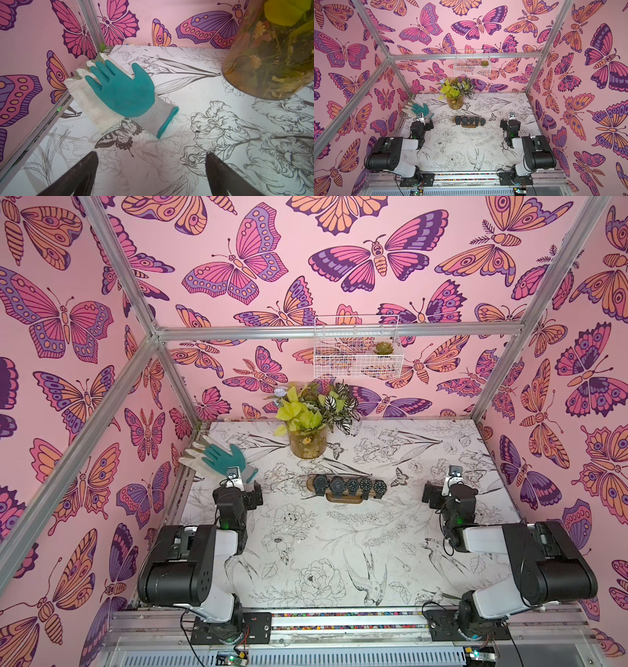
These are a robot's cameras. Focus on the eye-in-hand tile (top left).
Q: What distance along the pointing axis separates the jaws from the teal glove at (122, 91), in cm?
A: Roughly 14.1 centimetres.
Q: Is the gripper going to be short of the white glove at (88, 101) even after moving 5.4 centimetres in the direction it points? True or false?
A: true
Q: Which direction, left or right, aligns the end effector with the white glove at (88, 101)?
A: Left, no doubt.
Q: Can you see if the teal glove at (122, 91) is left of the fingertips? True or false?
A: true
